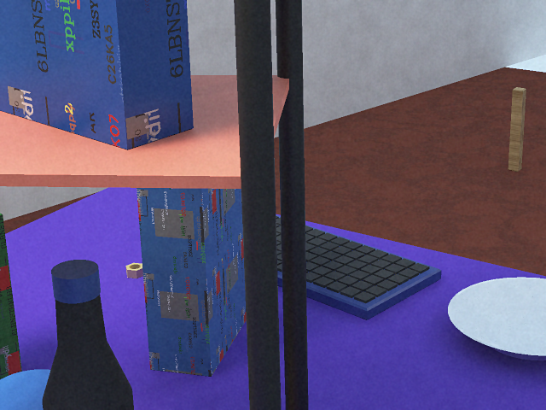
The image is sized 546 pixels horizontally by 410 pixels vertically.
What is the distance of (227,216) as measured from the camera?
1059mm

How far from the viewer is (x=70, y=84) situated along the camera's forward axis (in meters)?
0.681

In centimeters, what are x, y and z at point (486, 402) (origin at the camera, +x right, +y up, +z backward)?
(19.1, -17.7, -99.2)

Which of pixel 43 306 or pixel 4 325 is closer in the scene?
pixel 4 325

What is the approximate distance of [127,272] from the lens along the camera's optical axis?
1.254 meters

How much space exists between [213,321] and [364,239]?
1.148 feet

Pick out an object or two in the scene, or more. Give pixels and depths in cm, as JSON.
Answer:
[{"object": "nut", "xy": [134, 271], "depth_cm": 125.1}]

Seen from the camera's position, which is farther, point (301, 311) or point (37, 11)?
point (301, 311)

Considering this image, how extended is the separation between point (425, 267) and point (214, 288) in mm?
290

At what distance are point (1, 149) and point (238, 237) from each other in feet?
1.497

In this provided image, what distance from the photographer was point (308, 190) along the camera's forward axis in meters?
3.985

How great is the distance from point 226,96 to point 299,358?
239mm

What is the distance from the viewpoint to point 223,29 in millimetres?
4224

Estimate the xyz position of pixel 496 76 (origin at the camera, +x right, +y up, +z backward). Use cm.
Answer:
(107.8, 62.0, -535.7)

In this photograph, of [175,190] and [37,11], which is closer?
[37,11]

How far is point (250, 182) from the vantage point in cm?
60.5

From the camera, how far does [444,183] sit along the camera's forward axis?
13.169 ft

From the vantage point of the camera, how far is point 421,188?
3972mm
